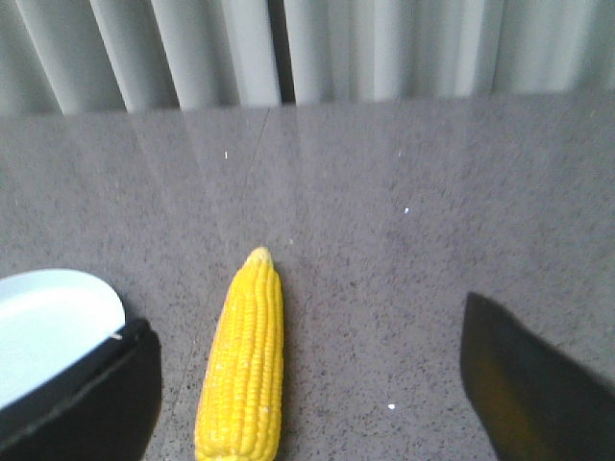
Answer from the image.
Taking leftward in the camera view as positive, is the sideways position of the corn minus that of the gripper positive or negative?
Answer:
positive
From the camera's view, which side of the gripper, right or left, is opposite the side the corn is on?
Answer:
right
